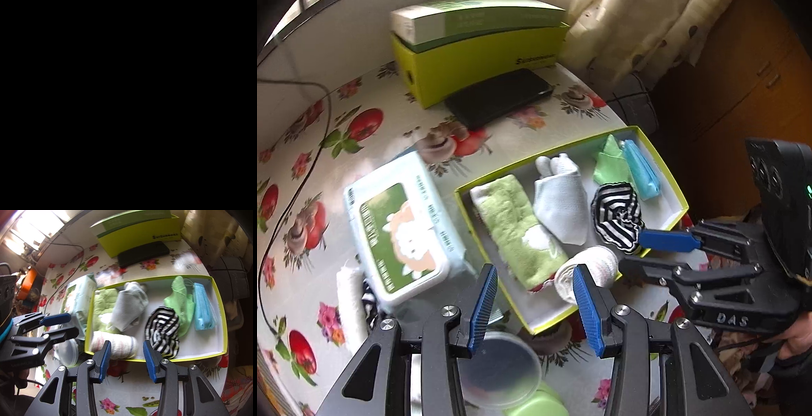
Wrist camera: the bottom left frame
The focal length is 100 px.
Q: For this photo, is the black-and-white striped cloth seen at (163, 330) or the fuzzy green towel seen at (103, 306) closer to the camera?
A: the black-and-white striped cloth
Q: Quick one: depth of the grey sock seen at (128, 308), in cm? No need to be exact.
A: 16 centimetres
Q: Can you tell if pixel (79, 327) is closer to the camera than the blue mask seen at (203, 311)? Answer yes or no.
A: no
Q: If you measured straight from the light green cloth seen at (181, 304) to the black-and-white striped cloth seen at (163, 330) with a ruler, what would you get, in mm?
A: 57 millimetres
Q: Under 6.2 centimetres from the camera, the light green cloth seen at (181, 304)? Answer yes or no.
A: no
